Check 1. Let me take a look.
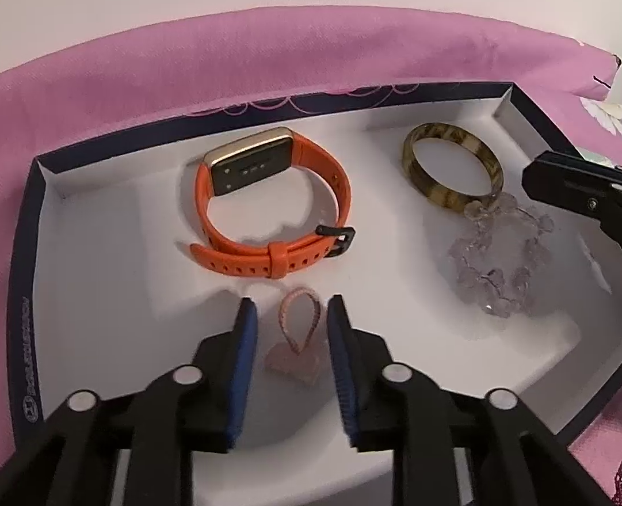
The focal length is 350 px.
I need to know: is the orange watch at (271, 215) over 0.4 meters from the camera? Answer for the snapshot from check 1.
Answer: no
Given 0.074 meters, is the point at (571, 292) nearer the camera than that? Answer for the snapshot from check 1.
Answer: no
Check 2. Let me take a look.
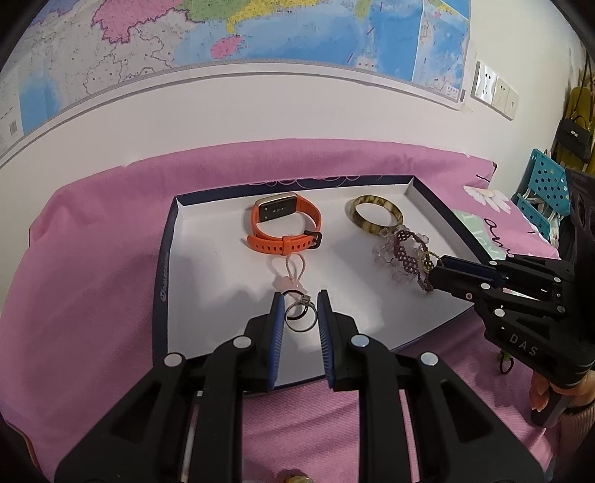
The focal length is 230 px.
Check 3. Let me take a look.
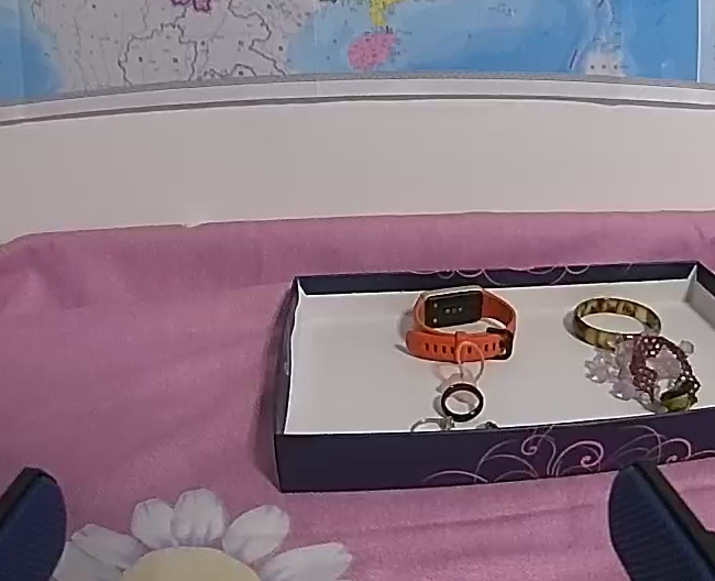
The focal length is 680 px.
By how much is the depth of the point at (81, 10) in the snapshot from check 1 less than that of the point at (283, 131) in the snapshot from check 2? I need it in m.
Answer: 0.144 meters
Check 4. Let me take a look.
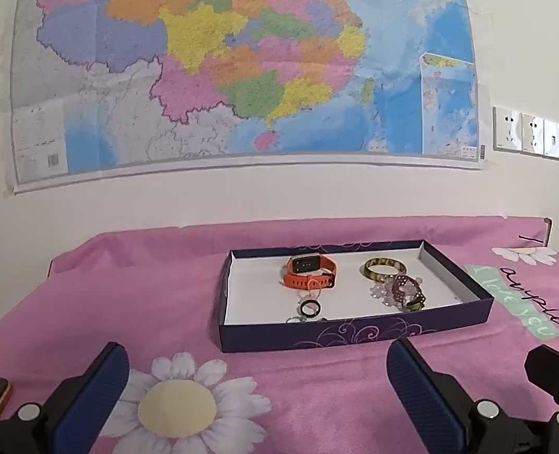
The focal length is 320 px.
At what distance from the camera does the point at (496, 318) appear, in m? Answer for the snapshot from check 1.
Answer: ~0.144 meters
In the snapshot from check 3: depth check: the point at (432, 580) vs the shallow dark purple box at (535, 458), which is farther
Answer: the shallow dark purple box at (535, 458)
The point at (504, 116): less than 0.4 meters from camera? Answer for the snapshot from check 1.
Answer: yes
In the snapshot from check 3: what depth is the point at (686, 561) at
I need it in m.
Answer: ~0.079 meters
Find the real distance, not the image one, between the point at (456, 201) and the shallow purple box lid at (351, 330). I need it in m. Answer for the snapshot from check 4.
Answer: ~0.418 meters
